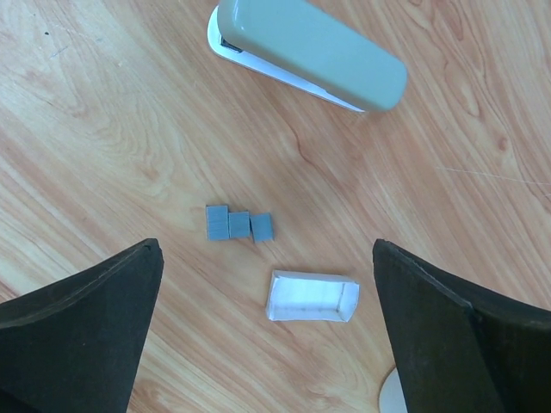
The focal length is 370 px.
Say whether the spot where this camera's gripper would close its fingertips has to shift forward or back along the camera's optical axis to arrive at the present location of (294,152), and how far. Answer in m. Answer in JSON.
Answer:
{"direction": "forward", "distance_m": 0.079}

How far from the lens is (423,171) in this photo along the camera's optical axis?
25.4 centimetres

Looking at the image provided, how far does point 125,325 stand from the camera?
110 millimetres

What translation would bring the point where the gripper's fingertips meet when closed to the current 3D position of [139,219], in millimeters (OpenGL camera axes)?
(-71, 9, -65)

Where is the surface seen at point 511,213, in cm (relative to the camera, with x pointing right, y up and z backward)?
(17.9, -0.6, -28.1)

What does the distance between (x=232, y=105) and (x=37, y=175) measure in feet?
0.37

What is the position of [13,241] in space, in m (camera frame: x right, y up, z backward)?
(-0.145, -0.019, -0.200)

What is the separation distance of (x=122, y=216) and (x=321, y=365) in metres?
0.17

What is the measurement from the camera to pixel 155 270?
5.47 inches

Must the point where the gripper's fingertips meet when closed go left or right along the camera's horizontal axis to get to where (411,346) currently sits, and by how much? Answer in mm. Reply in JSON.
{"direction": "right", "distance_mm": 48}

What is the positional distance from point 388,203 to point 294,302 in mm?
92

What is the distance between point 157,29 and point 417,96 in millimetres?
164

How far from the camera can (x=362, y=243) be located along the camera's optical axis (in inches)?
10.02

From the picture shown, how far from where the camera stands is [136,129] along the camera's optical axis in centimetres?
20.3

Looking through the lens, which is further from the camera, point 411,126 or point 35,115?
point 411,126

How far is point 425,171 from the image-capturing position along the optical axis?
10.01 inches

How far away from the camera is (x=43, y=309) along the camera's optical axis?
0.257ft

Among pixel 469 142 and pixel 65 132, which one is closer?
pixel 65 132

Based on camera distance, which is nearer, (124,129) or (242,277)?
(124,129)

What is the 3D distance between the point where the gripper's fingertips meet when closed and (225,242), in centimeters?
8.5

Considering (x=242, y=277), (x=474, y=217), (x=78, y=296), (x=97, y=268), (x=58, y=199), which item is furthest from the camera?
(x=474, y=217)

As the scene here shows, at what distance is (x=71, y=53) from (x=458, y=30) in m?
0.23

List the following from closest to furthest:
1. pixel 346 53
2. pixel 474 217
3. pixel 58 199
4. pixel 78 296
1. pixel 78 296
2. pixel 346 53
3. pixel 58 199
4. pixel 474 217

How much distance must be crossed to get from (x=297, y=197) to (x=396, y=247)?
110 millimetres

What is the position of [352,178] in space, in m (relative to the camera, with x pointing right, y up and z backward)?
(0.050, 0.018, -0.242)

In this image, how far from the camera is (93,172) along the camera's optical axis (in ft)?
0.67

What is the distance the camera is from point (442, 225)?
26.8cm
